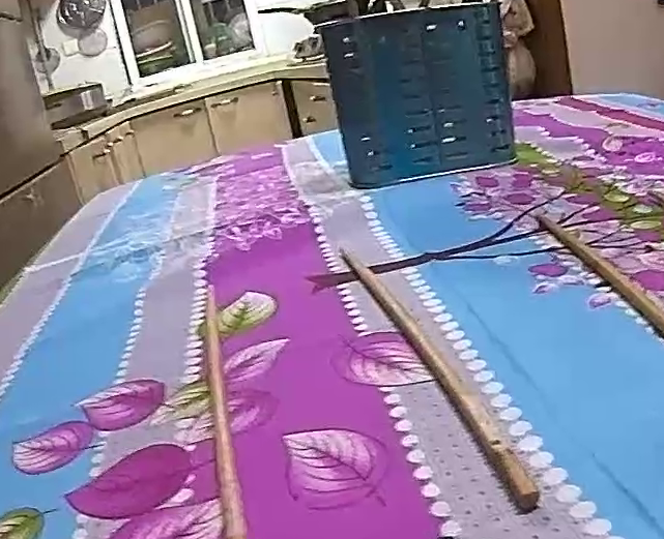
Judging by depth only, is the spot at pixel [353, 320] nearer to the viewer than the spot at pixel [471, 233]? yes
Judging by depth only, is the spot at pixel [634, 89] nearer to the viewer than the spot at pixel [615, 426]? no
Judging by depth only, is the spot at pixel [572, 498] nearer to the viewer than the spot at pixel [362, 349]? yes
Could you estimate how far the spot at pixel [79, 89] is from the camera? around 2.924 m
